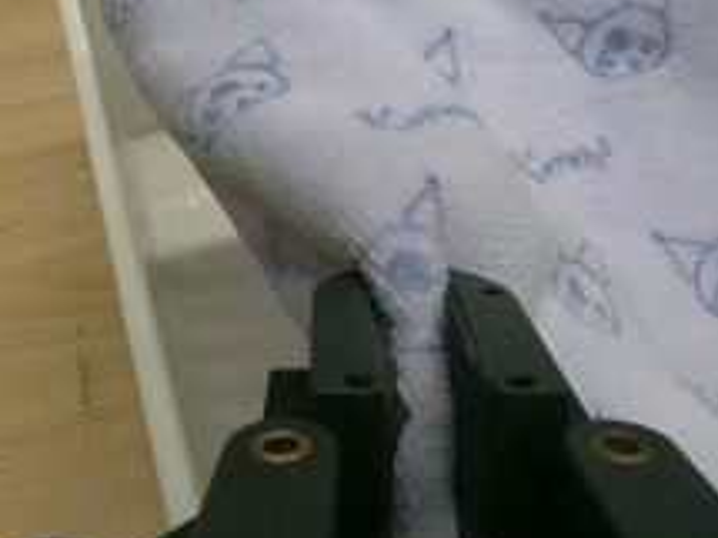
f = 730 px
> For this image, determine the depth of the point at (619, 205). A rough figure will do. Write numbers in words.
Seventeen centimetres
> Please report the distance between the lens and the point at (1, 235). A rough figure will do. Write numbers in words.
Twenty-six centimetres
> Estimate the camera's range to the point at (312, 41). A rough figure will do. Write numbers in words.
Fourteen centimetres
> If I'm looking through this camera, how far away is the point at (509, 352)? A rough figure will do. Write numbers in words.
Eight centimetres
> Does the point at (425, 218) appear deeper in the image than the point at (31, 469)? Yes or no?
No
